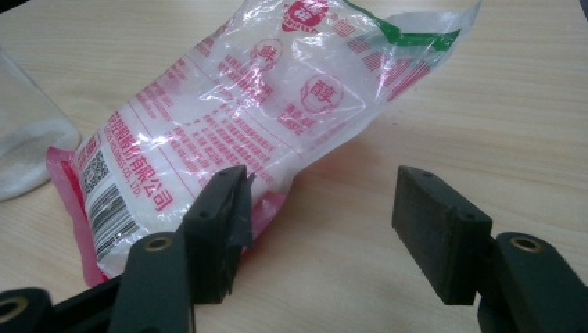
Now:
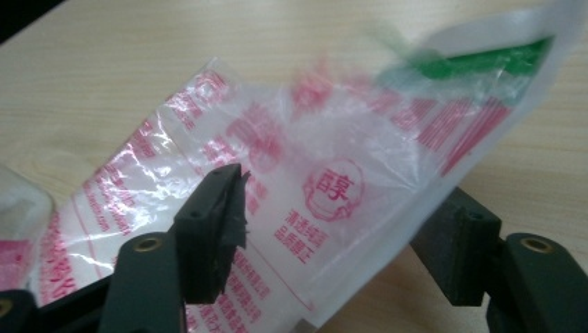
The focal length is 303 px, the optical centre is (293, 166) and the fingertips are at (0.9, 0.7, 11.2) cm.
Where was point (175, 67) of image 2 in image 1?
[184, 44]
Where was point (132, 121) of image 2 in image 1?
[147, 80]
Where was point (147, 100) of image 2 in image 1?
[162, 66]
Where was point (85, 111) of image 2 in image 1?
[103, 71]
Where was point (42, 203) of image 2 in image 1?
[72, 133]
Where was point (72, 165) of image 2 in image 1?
[95, 110]
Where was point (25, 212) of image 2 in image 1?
[56, 140]
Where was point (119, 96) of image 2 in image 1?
[135, 62]
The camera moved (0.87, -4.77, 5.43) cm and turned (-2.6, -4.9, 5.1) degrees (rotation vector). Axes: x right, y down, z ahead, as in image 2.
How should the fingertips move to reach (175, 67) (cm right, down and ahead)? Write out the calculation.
In image 1: (184, 44)
Lens distortion: small
Corrected for the turn = (184, 44) rotated by (2.6, 4.9, -5.1) degrees = (200, 40)
Parallax in y = 40 - 67 = -27 px
Pixels from centre = 40 - 166 = -126 px
Depth = (focal length * move down - pixels from centre * move ahead) / parallax = (303 * (-4.77) - (-126) * 5.43) / (-27) = (-1445.31 - (-684.18)) / (-27) = -761.13 / (-27) = 28.2 cm
Right of the camera ~ -11.1 cm
Down from the camera ~ -9.3 cm
Offset = (right, down, depth) - fingertips = (-11.1, -9.3, 28.2) - (0.9, 0.7, 11.2) = (-12.0, -10.0, 17.0) cm
Between the fingers? no
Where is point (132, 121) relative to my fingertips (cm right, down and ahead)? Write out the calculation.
In image 1: (147, 80)
Lens distortion: small
Corrected for the turn = (147, 80) rotated by (2.6, 4.9, -5.1) degrees = (169, 80)
Parallax in y = 80 - 121 = -41 px
Pixels from centre = 80 - 166 = -86 px
Depth = (focal length * move down - pixels from centre * move ahead) / parallax = (303 * (-4.77) - (-86) * 5.43) / (-41) = (-1445.31 - (-466.98)) / (-41) = -978.33 / (-41) = 23.9 cm
Right of the camera ~ -12.8 cm
Down from the camera ~ -3.6 cm
Offset = (right, down, depth) - fingertips = (-12.8, -3.6, 23.9) - (0.9, 0.7, 11.2) = (-13.7, -4.3, 12.7) cm
Between the fingers? no
